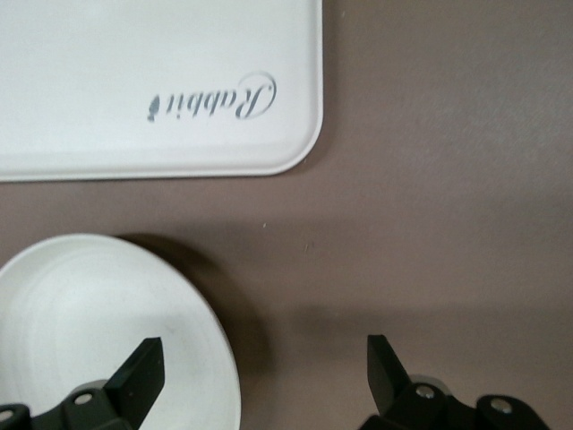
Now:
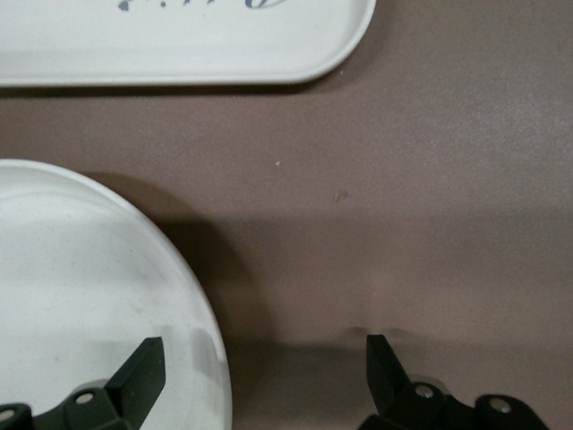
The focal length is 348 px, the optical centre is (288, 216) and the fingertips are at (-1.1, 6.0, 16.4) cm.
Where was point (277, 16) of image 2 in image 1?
[257, 124]
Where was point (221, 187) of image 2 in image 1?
[225, 242]
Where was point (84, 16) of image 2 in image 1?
[124, 126]
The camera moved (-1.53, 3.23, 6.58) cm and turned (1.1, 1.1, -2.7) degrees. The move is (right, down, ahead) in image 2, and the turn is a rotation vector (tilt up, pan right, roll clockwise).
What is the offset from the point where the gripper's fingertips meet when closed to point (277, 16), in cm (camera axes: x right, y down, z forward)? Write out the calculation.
Match in image 1: (257, 124)
Lens distortion: small
Without the rotation = (257, 124) rotated by (-1.1, -1.1, 2.7) degrees = (255, 129)
Shift in y = 129 - 16 = 113 px
Pixels from centre = 129 - 216 = -87 px
Depth = (focal length · move down - pixels from centre · move ahead) / shift = (348 · 3.23 - (-87) · 6.58) / 113 = (1124.04 - (-572.46)) / 113 = 1696.5 / 113 = 15.0 cm
Right of the camera = (x - centre x) · depth / focal length = (277 - 288) · 15.0 / 348 = -0.5 cm
Down from the camera = (y - centre y) · depth / focal length = (16 - 216) · 15.0 / 348 = -8.6 cm
From the fingertips = (right, down, depth) - fingertips = (-0.5, -8.6, 15.0) - (-1.1, 6.0, 16.4) = (0.6, -14.6, -1.4) cm
If I closed now, would that point be between the fingertips? no
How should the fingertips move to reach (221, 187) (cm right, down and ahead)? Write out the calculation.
Match in image 1: (225, 242)
Lens distortion: small
Without the rotation = (225, 242) rotated by (-1.1, -1.1, 2.7) degrees = (217, 246)
Shift in y = 246 - 187 = 59 px
Pixels from centre = 246 - 216 = 30 px
Depth = (focal length · move down - pixels from centre · move ahead) / shift = (348 · 3.23 - 30 · 6.58) / 59 = (1124.04 - 197.4) / 59 = 926.64 / 59 = 15.7 cm
Right of the camera = (x - centre x) · depth / focal length = (221 - 288) · 15.7 / 348 = -3.0 cm
Down from the camera = (y - centre y) · depth / focal length = (187 - 216) · 15.7 / 348 = -1.3 cm
From the fingertips = (right, down, depth) - fingertips = (-3.0, -1.3, 15.7) - (-1.1, 6.0, 16.4) = (-1.9, -7.3, -0.7) cm
If I closed now, would that point be between the fingertips? no
